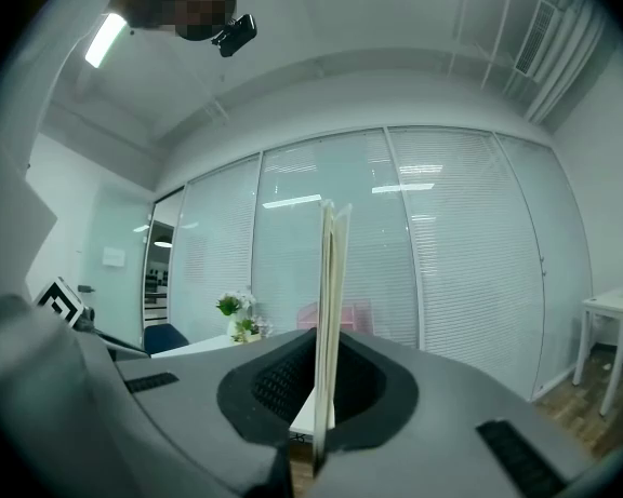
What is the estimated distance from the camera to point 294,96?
155.4 centimetres

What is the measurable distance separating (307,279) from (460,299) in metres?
0.981

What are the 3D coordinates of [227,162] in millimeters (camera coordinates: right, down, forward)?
(-914, -915, 1531)

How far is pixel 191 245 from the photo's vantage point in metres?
1.464

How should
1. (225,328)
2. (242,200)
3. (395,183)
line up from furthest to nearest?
(242,200)
(225,328)
(395,183)

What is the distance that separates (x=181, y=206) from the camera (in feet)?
5.480

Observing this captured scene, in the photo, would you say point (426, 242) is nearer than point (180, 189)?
Yes

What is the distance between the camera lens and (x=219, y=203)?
4.799ft

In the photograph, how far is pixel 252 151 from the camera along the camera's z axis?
1454 mm

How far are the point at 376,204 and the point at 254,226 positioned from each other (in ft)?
3.045

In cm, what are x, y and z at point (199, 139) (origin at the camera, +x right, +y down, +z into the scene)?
(-173.3, -162.3, 193.3)

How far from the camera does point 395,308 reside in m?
0.862

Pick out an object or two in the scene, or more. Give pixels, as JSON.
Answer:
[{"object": "notebook", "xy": [330, 299]}]

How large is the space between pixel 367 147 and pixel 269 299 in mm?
1385

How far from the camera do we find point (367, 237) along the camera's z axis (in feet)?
3.267

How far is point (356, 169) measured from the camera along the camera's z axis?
1.115 m

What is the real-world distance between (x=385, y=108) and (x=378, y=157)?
696 mm

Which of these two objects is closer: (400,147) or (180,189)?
(400,147)
